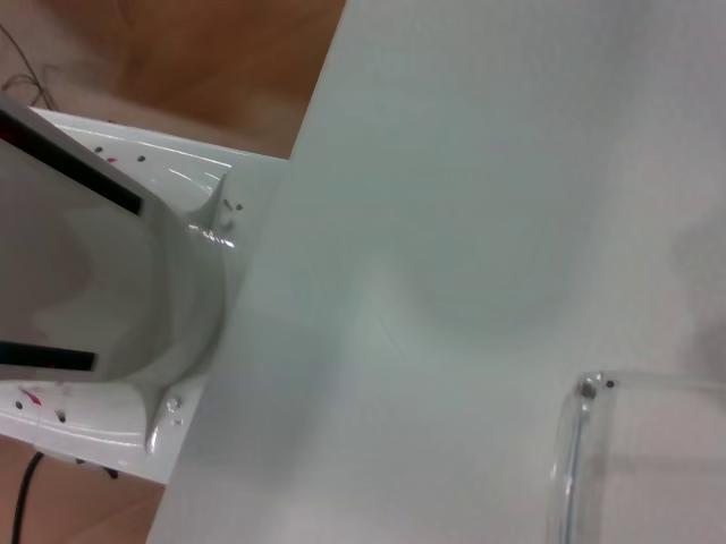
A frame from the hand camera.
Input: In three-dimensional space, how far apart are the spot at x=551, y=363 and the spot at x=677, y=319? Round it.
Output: That's roughly 5 centimetres.
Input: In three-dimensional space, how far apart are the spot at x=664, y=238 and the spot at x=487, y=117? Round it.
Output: That's roughly 8 centimetres.
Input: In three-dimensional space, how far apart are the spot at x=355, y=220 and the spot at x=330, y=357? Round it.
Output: That's roughly 5 centimetres.
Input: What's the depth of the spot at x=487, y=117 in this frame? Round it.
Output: I'd say 26 centimetres.
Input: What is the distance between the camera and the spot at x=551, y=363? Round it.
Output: Close to 25 centimetres.
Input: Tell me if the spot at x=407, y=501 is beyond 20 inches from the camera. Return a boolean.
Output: False
